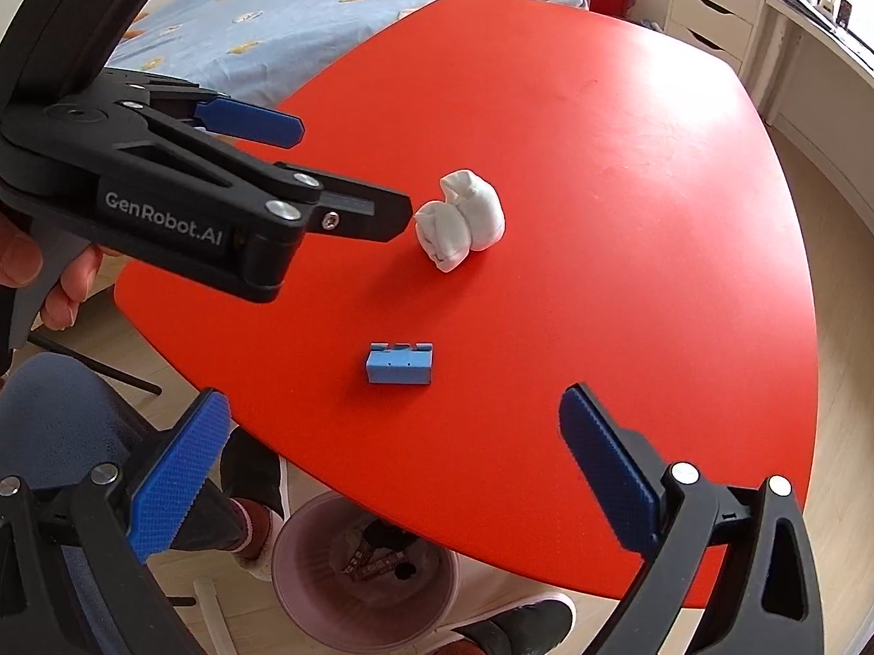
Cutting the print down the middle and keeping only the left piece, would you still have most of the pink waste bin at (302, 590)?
yes
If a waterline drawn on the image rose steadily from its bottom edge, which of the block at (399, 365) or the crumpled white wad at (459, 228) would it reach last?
the crumpled white wad
